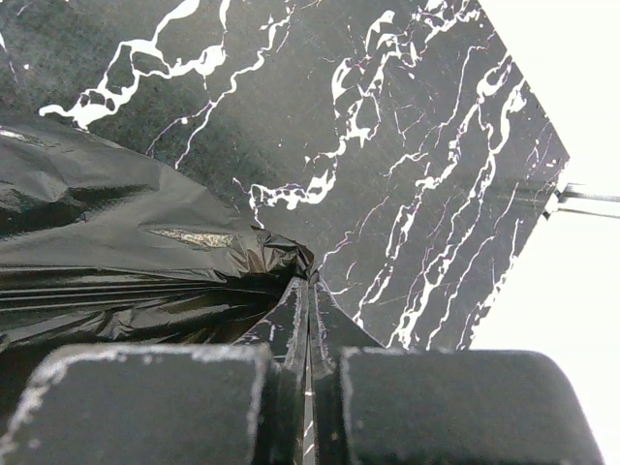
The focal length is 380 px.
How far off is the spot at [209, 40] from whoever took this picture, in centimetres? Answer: approx. 21.6 centimetres
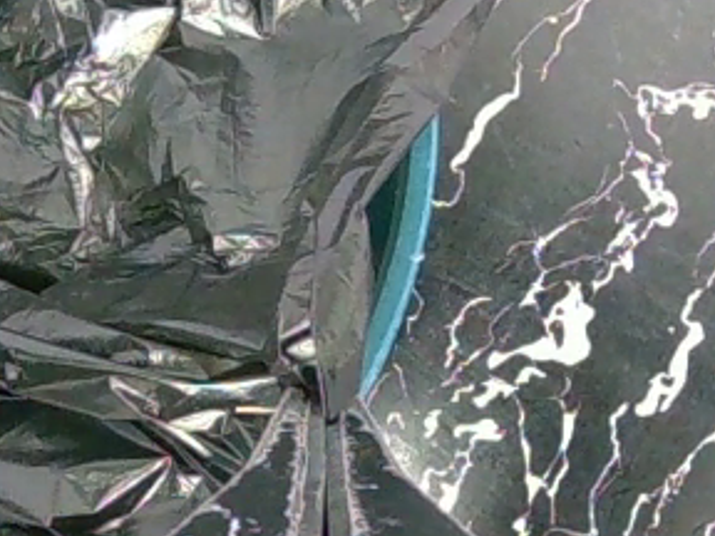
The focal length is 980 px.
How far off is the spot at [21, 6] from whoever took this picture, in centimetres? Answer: approx. 22.9 centimetres
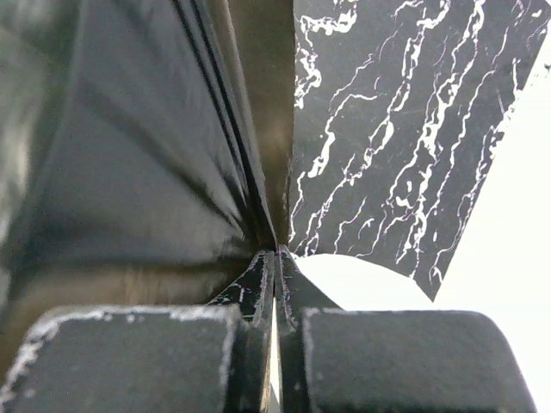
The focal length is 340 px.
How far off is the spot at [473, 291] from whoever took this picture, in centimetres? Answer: approx. 41.4 centimetres
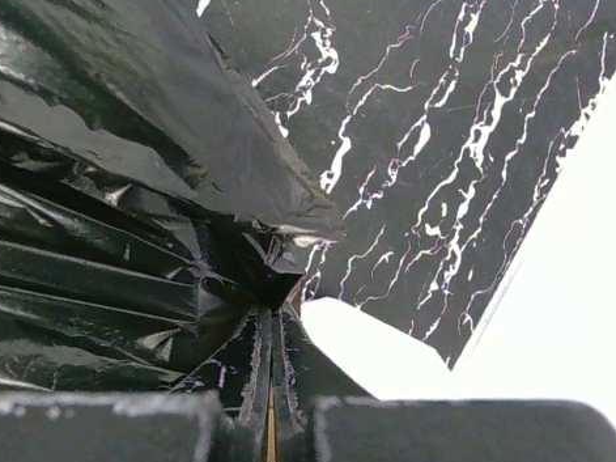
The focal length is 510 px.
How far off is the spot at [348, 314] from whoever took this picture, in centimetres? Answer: approx. 36.2 centimetres
